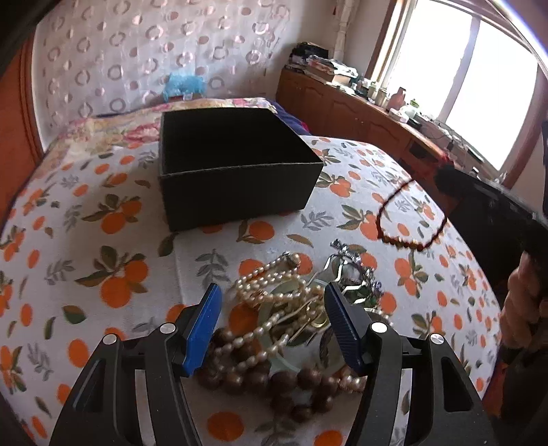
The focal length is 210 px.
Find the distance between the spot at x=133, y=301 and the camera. 11.5 centimeters.
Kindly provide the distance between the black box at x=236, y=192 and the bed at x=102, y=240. 12.2 centimeters.
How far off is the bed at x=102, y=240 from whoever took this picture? 13.4 centimeters.
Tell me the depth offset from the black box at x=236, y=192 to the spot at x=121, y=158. 5.0 centimeters.
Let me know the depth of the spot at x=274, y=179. 15.6 centimeters.
